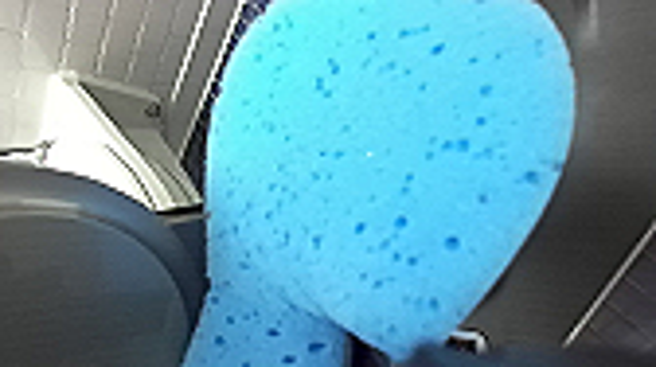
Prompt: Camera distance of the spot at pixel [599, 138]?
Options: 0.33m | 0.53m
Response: 0.33m

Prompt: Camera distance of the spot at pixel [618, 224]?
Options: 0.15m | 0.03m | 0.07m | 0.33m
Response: 0.33m

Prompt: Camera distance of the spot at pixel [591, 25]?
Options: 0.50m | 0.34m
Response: 0.34m

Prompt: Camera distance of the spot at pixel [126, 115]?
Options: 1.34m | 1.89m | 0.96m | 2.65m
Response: 0.96m

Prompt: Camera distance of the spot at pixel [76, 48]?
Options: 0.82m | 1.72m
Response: 0.82m

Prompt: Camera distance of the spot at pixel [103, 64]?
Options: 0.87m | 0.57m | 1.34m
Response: 0.87m

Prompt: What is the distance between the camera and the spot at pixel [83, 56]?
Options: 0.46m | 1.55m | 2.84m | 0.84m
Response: 0.84m

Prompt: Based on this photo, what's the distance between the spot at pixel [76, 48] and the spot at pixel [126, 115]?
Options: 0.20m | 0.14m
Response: 0.20m

